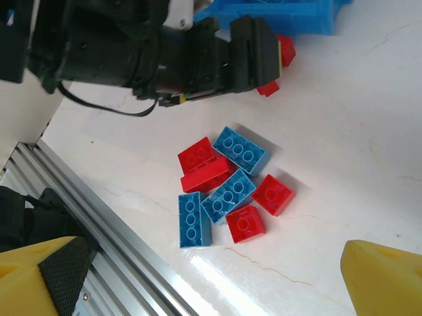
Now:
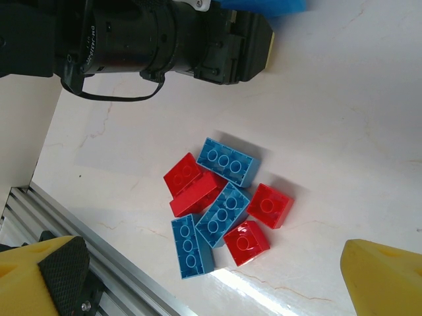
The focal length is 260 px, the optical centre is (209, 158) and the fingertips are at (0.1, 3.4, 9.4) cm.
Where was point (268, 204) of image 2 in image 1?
[271, 193]
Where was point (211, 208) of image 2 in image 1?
[219, 189]
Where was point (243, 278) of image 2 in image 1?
[236, 256]
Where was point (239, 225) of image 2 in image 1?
[243, 208]
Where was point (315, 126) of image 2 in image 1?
[325, 133]
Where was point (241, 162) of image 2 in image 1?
[254, 153]
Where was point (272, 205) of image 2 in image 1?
[275, 195]
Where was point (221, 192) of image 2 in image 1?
[231, 177]
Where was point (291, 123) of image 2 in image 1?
[304, 127]
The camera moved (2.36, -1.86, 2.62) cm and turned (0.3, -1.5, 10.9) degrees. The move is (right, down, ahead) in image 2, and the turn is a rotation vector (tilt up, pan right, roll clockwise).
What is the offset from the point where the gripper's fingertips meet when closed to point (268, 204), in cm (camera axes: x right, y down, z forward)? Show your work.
Match in image 1: (271, 193)
Lens distortion: small
Without the rotation = (271, 193) rotated by (-0.3, 1.5, -10.9) degrees = (284, 182)
Disparity in y = 182 − 204 = -22 px
Pixels from centre = 182 − 158 = 24 px
Depth = (focal length × move down − pixels from centre × move ahead) / disparity = (260 × (-1.86) − 24 × 2.62) / (-22) = (-483.6 − 62.88) / (-22) = -546.48 / (-22) = 24.8 cm
Right of the camera = (x − centre x) × depth / focal length = (268 − 209) × 24.8 / 260 = 5.6 cm
Down from the camera = (y − centre y) × depth / focal length = (204 − 158) × 24.8 / 260 = 4.4 cm
Offset = (right, down, depth) − fingertips = (5.6, 4.4, 24.8) − (0.1, 3.4, 9.4) = (5.5, 1.0, 15.4) cm
Between the fingers? no
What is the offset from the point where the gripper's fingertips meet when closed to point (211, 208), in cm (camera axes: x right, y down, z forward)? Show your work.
Match in image 1: (219, 189)
Lens distortion: small
Without the rotation = (219, 189) rotated by (-0.3, 1.5, -10.9) degrees = (232, 187)
Disparity in x = 232 − 211 = 21 px
Pixels from centre = 232 − 209 = 23 px
Depth = (focal length × move right − pixels from centre × move ahead) / disparity = (260 × 2.36 − 23 × 2.62) / 21 = (613.6 − 60.26) / 21 = 553.34 / 21 = 26.3 cm
Right of the camera = (x − centre x) × depth / focal length = (211 − 209) × 26.3 / 260 = 0.2 cm
Down from the camera = (y − centre y) × depth / focal length = (208 − 158) × 26.3 / 260 = 5.1 cm
Offset = (right, down, depth) − fingertips = (0.2, 5.1, 26.3) − (0.1, 3.4, 9.4) = (0.1, 1.7, 16.9) cm
Between the fingers? no
